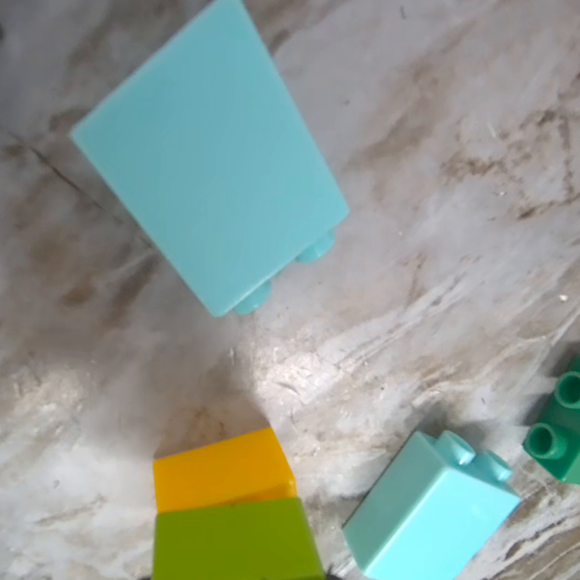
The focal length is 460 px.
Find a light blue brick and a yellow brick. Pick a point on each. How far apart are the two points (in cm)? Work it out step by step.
Light blue brick: at (442, 499), depth ≈ 12.4 cm
Yellow brick: at (236, 470), depth ≈ 10.9 cm
Difference across the image ≈ 5.6 cm
Depth difference = 12.4 - 10.9 = 1.5 cm
Straight-line distance = sqrt(difference across the image^2 + depth difference^2) = sqrt(5.6^2 + 1.5^2) = 5.8 cm
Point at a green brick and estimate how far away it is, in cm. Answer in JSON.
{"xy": [236, 562], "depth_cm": 8.6}
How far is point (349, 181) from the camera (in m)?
0.098
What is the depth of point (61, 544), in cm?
12.3
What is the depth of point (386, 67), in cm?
9.0
